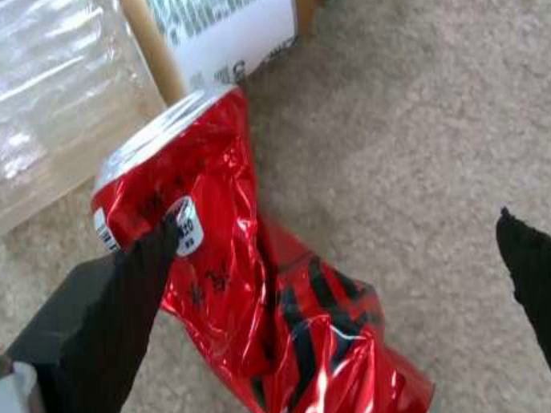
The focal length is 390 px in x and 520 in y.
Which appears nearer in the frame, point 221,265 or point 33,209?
point 221,265

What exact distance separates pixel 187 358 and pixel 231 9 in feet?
0.31

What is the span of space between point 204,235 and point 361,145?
0.264 ft

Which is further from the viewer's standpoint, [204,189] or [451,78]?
[451,78]

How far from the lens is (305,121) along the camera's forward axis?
0.547 ft

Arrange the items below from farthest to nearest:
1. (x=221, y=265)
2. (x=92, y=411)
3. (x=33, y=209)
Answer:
1. (x=33, y=209)
2. (x=221, y=265)
3. (x=92, y=411)

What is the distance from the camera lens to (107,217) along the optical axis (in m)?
0.11

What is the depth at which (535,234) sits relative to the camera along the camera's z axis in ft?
0.33

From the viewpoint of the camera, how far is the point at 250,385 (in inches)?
4.14

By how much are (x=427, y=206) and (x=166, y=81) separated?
10.4 cm

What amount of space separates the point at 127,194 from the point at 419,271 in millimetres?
107

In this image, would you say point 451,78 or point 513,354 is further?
point 451,78

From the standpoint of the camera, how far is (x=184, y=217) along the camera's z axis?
0.368ft

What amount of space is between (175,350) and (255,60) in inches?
3.32

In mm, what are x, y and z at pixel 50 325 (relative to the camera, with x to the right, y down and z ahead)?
(-42, 17, 76)

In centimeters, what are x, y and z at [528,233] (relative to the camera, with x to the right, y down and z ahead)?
(7.1, 0.6, 10.4)

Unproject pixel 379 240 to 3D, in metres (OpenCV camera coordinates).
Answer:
(0.042, 0.010, 0.154)

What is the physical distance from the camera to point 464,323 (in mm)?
144

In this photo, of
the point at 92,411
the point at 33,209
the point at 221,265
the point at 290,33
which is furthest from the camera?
the point at 33,209

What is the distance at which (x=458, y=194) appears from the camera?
0.16m

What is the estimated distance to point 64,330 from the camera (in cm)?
7.4

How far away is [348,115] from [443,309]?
71 mm

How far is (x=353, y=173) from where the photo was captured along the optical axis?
0.526ft
